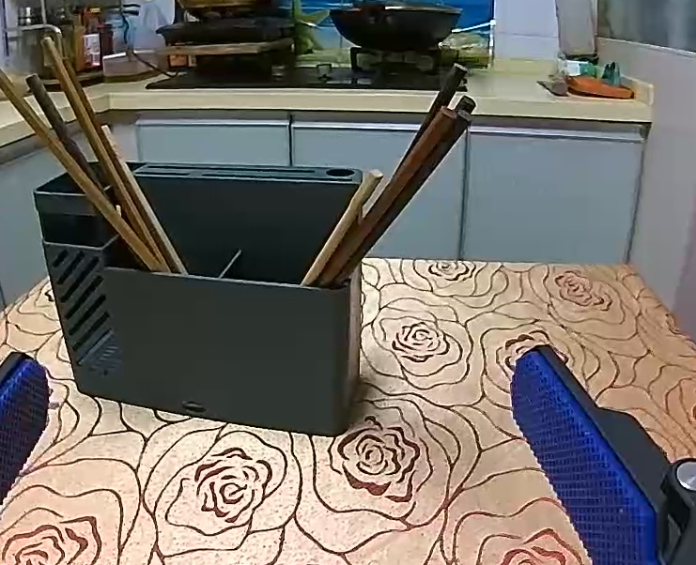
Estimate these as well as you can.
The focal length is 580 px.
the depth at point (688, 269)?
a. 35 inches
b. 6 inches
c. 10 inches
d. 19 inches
a
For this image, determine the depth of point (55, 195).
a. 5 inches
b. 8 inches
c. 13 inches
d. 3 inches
c
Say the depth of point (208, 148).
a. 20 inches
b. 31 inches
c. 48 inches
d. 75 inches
c
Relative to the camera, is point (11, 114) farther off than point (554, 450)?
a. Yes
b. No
a
